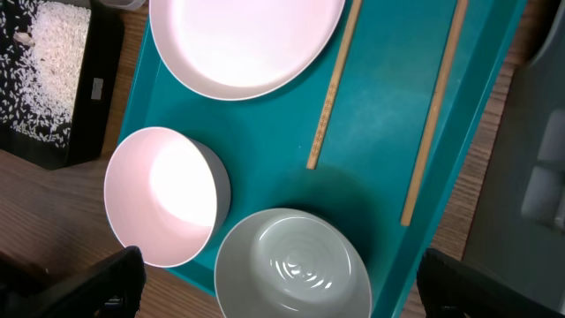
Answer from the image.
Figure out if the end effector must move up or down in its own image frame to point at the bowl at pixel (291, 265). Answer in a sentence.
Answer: Shift down.
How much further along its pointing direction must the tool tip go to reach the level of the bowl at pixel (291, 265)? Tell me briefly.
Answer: Something like 119mm.
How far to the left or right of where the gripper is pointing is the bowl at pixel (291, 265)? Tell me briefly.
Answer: For the bowl at pixel (291, 265): 10mm right.
